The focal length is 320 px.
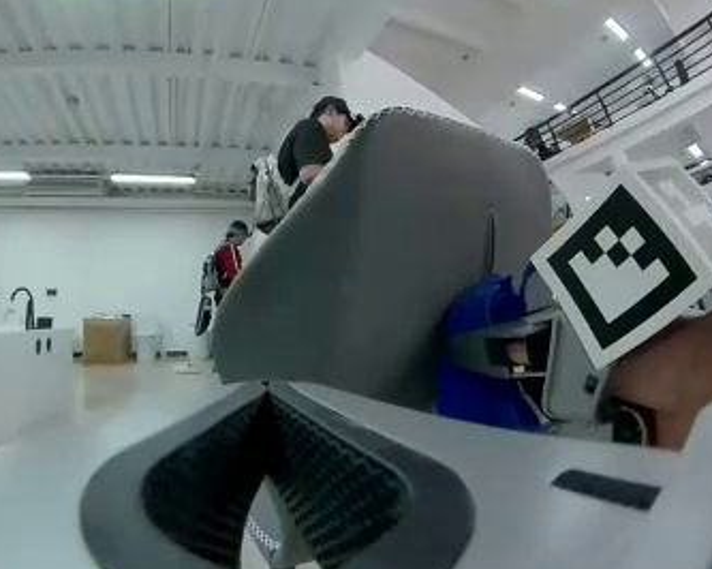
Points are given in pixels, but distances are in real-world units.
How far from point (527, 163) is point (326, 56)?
9.428 feet

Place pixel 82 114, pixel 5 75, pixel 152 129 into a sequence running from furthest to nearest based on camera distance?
1. pixel 152 129
2. pixel 82 114
3. pixel 5 75

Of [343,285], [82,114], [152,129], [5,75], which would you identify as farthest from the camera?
[152,129]

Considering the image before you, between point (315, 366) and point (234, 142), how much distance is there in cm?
433.9

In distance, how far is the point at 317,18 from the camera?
6.892 feet

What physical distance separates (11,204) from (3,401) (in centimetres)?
407.3

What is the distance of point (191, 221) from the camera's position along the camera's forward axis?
4415mm

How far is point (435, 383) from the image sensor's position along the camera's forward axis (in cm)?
29.5

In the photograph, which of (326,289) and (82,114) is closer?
(326,289)

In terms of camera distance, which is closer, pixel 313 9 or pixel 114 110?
pixel 313 9

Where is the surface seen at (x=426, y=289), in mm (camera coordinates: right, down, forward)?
(57, 5, 270)

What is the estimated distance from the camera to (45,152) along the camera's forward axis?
2.652m

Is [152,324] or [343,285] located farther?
[152,324]

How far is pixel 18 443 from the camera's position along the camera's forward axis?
44.04 inches

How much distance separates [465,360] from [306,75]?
3178mm

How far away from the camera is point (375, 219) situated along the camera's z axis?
0.763 ft

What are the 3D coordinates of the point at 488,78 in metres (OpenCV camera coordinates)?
(3.049, -4.160, 6.070)

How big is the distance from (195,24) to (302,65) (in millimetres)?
1114

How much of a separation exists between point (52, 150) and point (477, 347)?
4.884 m

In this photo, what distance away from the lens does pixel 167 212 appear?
422.3cm

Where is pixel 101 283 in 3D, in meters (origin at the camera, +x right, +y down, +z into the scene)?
(-3.621, 0.132, 3.778)

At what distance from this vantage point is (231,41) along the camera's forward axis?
2106 millimetres

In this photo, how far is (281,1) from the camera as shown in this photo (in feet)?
6.012
